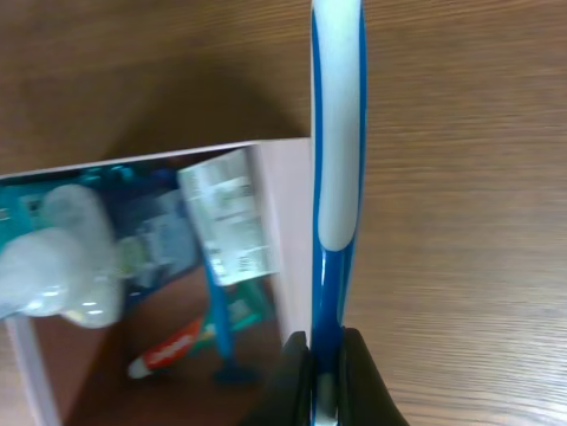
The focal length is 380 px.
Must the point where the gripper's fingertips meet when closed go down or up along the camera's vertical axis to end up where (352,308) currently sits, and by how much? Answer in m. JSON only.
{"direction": "down", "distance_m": 0.035}

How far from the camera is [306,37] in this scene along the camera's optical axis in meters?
0.250

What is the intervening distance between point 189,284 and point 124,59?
0.181 m

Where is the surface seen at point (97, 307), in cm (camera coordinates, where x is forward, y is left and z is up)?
(21.5, 10.0, -5.1)

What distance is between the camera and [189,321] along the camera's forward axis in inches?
12.81

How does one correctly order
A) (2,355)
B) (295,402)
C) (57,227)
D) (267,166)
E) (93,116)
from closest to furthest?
(295,402) → (267,166) → (57,227) → (93,116) → (2,355)

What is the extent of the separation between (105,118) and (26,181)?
0.288 ft

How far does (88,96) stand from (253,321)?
22.1 cm

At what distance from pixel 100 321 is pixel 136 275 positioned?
0.101ft

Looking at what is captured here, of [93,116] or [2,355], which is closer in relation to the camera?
[93,116]

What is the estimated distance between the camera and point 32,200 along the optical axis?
235 mm

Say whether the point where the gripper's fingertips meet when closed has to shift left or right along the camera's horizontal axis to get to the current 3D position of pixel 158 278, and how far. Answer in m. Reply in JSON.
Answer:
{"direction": "left", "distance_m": 0.087}

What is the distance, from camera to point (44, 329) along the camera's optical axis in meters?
0.278

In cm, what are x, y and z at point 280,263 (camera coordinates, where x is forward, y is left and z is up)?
(18.8, 0.1, -2.4)

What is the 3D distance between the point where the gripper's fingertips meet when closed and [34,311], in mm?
162

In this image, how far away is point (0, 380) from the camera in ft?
1.408

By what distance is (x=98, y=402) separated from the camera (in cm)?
31.3

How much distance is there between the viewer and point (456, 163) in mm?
236

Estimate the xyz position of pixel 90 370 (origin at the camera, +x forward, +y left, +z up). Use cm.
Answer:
(30.9, 14.9, -12.3)

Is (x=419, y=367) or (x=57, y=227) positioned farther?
(x=419, y=367)

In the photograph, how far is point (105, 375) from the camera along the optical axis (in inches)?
12.66

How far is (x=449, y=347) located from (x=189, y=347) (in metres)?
0.198

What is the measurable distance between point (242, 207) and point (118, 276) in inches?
3.33

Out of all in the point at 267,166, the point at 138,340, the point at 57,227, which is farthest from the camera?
the point at 138,340

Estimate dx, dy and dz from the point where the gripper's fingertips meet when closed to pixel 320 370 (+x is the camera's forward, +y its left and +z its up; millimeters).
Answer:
(-21, 0, 4)

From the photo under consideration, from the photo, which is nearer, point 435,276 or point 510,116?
point 510,116

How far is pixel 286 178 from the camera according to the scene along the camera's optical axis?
0.673 feet
